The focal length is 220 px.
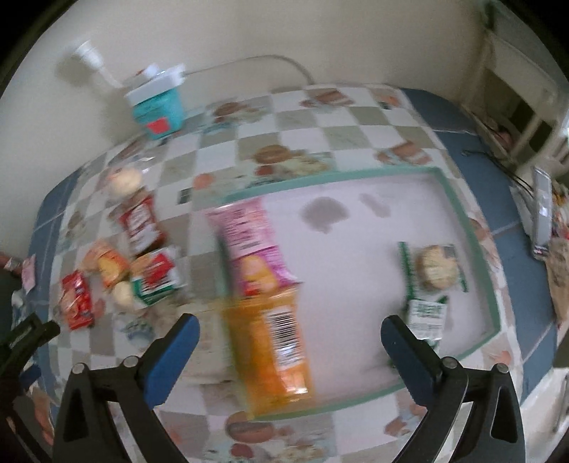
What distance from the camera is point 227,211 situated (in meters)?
0.21

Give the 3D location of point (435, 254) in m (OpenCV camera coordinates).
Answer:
(0.159, 0.004, 0.198)

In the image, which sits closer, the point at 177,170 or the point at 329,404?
the point at 329,404

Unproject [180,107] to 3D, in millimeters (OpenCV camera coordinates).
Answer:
(-218, -291, 333)

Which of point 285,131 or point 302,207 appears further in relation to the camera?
point 285,131

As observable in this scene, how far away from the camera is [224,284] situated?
0.20 meters

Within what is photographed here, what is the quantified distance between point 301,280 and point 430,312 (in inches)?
5.23

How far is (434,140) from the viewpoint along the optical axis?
29.1 cm

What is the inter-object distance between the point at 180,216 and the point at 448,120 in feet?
1.83

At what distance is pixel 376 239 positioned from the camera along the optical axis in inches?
9.11

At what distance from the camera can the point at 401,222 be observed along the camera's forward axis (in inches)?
9.32

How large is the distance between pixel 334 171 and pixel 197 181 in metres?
0.19

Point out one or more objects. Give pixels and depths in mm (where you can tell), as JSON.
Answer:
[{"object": "teal box", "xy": [158, 107], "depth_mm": 269}, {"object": "pink packet", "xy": [249, 242], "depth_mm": 195}, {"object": "phone", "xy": [542, 214]}, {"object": "orange packet", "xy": [274, 342], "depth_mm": 156}, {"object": "round biscuit packet", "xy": [436, 267], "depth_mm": 193}, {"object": "teal-rimmed tray", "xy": [474, 244], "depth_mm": 199}]

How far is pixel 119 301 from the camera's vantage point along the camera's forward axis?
0.19 meters

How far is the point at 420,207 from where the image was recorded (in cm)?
24.3

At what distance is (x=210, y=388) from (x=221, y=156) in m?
0.30

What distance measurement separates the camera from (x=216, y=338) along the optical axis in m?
0.19

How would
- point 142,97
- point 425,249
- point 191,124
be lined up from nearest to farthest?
point 425,249 → point 142,97 → point 191,124
